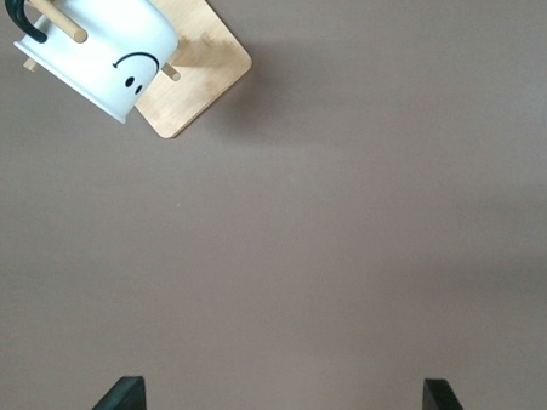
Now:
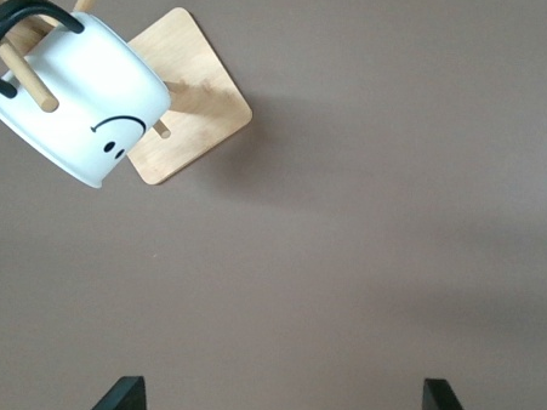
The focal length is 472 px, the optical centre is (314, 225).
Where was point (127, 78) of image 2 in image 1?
[139, 16]
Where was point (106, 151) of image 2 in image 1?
[127, 85]
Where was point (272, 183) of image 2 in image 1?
[277, 123]
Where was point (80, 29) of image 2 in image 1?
out of view
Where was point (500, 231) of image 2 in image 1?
[495, 142]
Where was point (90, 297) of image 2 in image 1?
[124, 250]
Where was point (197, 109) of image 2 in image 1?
[200, 62]
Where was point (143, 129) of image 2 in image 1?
[157, 66]
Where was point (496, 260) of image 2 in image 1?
[494, 170]
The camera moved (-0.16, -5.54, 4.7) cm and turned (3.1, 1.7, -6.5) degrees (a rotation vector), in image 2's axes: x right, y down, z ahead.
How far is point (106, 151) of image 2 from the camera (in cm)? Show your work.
In image 1: (127, 85)
Lens distortion: small
Without the rotation = (127, 85) rotated by (-3.1, -1.7, 6.5) degrees = (129, 90)
Disparity in y = 90 - 151 = -61 px
Pixels from centre = 90 - 225 = -135 px
Depth = (focal length * move down - pixels from centre * move ahead) / disparity = (472 * (-5.54) - (-135) * 4.7) / (-61) = (-2614.88 - (-634.5)) / (-61) = -1980.38 / (-61) = 32.5 cm
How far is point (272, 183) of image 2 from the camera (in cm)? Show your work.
In image 1: (277, 123)
Lens distortion: small
Without the rotation = (277, 123) rotated by (-3.1, -1.7, 6.5) degrees = (274, 145)
Disparity in y = 145 - 183 = -38 px
Pixels from centre = 145 - 225 = -80 px
Depth = (focal length * move down - pixels from centre * move ahead) / disparity = (472 * (-5.54) - (-80) * 4.7) / (-38) = (-2614.88 - (-376)) / (-38) = -2238.88 / (-38) = 58.9 cm
